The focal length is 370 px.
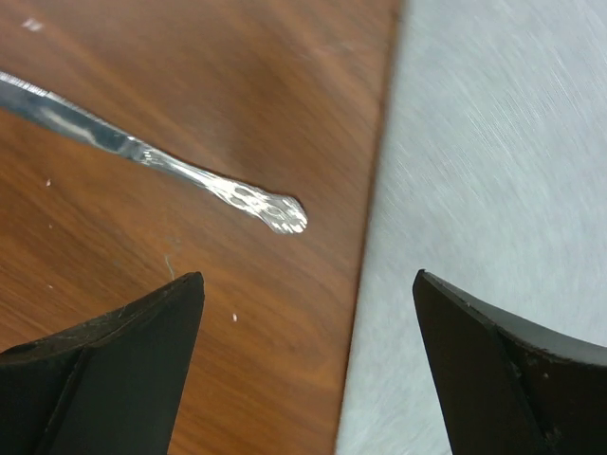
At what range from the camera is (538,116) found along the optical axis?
0.738 feet

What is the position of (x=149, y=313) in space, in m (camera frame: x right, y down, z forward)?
(-0.043, 0.021, 0.099)

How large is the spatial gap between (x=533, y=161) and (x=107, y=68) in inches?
10.30

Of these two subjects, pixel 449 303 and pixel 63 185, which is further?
pixel 63 185

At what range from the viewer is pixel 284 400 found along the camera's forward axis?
31.8 centimetres

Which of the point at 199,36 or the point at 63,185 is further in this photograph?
the point at 63,185

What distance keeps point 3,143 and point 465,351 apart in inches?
10.62

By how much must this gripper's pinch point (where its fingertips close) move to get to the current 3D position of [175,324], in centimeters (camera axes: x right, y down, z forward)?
(-4.1, 1.1, -3.2)

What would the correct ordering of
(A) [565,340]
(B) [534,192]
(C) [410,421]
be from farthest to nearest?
(C) [410,421], (B) [534,192], (A) [565,340]

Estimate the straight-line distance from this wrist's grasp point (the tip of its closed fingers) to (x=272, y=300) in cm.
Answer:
13.2

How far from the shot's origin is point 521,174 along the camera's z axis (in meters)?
0.240

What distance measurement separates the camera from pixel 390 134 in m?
0.226

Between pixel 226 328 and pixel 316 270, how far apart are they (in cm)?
8.4

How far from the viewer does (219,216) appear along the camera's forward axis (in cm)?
24.6

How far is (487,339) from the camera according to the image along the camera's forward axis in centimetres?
8.7

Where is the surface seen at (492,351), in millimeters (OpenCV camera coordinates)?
(41, 27, 84)

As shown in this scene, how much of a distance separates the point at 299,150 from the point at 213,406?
230mm

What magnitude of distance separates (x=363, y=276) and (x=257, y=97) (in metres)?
0.139

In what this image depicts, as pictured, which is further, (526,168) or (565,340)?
(526,168)

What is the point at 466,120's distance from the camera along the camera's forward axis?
22.4cm

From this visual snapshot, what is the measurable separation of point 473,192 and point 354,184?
79 millimetres

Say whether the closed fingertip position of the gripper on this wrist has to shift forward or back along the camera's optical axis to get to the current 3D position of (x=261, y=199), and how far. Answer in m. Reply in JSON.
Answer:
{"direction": "forward", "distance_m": 0.092}

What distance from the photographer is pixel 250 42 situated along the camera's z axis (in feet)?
0.667

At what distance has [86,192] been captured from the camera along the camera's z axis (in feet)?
0.771

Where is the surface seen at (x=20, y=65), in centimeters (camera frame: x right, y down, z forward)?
(-16.0, -9.3, 20.4)

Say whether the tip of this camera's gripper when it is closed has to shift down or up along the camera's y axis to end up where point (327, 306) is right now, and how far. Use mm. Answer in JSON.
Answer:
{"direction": "down", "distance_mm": 37}

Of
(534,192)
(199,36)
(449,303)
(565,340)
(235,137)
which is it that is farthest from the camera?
(534,192)
